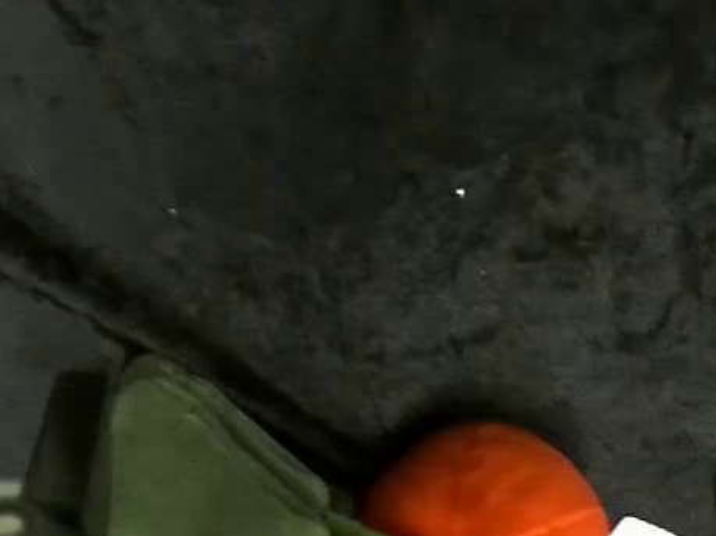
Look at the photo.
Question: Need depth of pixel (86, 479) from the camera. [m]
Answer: 0.126

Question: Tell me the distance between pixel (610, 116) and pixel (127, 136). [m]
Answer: 0.145

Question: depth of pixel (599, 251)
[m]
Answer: 0.372

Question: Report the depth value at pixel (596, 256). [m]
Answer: 0.373

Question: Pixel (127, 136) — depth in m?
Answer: 0.337

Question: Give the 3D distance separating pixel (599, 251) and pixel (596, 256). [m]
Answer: 0.002

